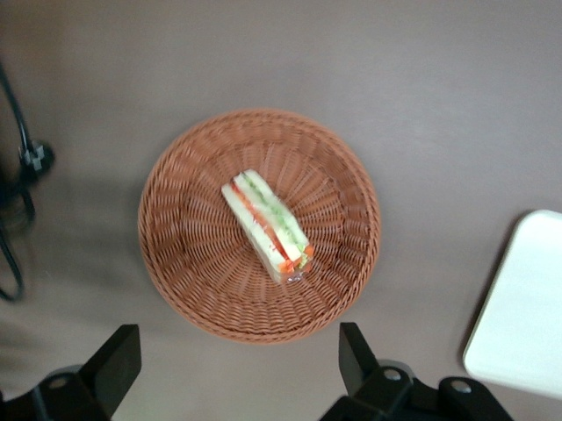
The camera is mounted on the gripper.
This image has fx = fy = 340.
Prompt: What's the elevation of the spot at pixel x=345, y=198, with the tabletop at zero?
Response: It's 2.2 centimeters up.

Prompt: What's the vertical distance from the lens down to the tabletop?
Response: It's 45.6 centimeters up.

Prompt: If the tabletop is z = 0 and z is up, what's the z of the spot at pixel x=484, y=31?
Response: It's 0.0 centimeters up.

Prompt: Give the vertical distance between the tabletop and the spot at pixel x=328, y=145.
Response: Its height is 5.2 centimeters.

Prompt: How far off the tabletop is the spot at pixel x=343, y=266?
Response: It's 3.1 centimeters up.

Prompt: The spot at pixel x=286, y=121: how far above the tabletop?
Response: It's 5.3 centimeters up.

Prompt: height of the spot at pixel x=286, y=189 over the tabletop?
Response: It's 1.7 centimeters up.

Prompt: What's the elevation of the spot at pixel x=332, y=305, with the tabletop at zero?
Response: Its height is 5.2 centimeters.

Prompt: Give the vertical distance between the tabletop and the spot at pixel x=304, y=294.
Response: It's 2.2 centimeters up.

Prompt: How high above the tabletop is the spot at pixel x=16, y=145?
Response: Its height is 0.0 centimeters.

